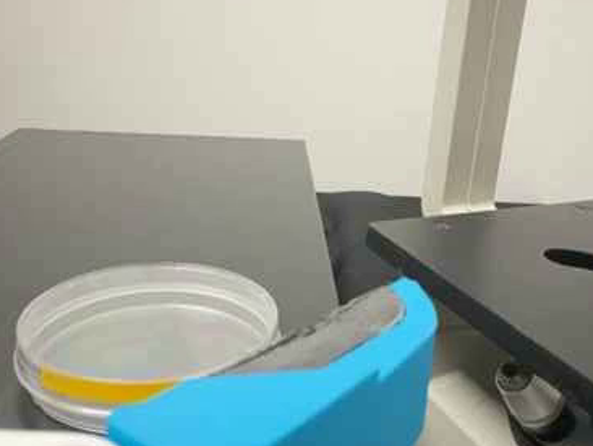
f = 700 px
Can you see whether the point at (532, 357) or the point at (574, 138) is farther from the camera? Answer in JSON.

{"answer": "point at (574, 138)"}

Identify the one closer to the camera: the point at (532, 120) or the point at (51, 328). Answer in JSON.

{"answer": "point at (51, 328)"}

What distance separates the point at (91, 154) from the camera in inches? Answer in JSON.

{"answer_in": 21.8}

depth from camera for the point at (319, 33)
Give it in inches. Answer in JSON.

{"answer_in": 39.1}

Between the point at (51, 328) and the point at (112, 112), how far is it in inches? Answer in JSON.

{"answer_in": 32.1}

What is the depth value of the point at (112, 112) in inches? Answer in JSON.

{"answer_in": 41.2}

